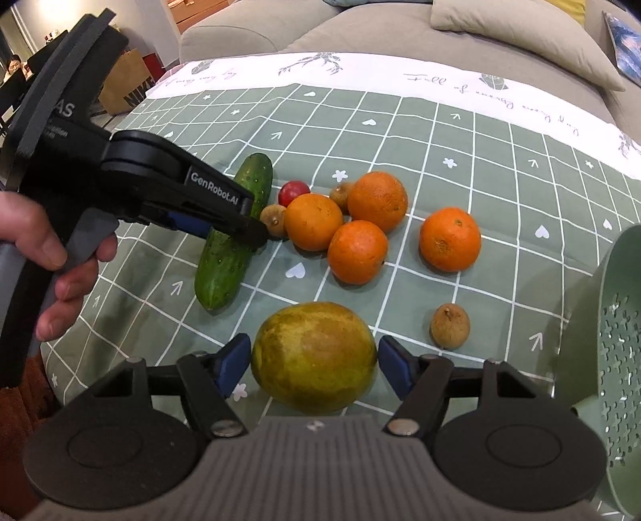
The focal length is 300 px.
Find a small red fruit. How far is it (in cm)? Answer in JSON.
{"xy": [292, 188], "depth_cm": 24.0}
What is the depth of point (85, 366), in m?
0.203
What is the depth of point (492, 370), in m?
0.077
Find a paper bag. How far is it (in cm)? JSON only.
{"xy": [125, 87], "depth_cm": 125.6}
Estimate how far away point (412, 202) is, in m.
0.238
